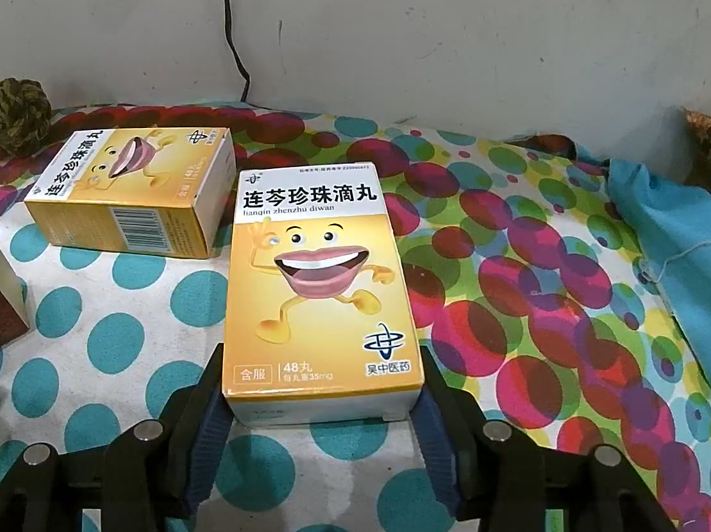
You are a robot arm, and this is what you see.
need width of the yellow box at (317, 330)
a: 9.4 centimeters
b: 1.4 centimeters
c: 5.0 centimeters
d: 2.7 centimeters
c
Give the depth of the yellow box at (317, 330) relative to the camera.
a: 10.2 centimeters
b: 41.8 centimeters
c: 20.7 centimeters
a
